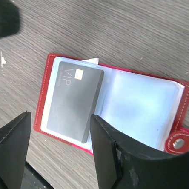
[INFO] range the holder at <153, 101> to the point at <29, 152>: 17.4 centimetres.
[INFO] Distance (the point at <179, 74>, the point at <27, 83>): 17.7 centimetres.
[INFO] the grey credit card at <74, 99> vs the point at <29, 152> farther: The point at <29, 152>.
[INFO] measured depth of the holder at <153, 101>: 18.5 centimetres.
